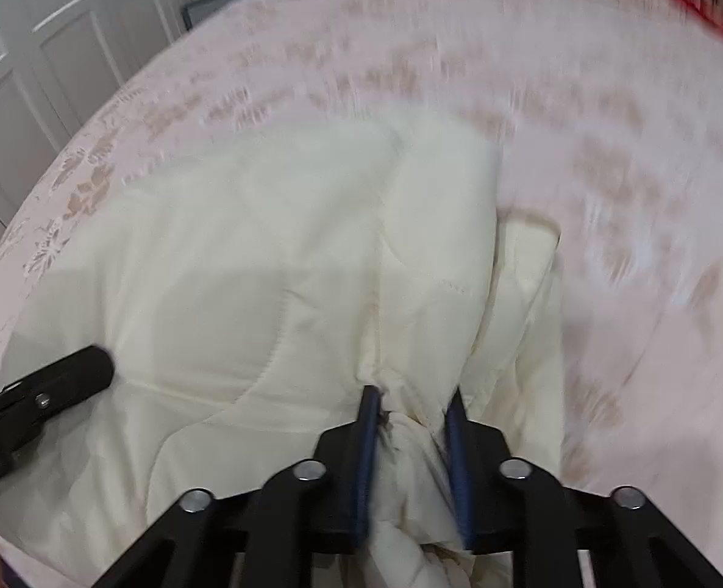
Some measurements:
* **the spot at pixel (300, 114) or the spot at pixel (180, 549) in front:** spot at pixel (180, 549)
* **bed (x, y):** (683, 213)
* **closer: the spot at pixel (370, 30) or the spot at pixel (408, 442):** spot at pixel (408, 442)
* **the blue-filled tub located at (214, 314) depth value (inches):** not in frame
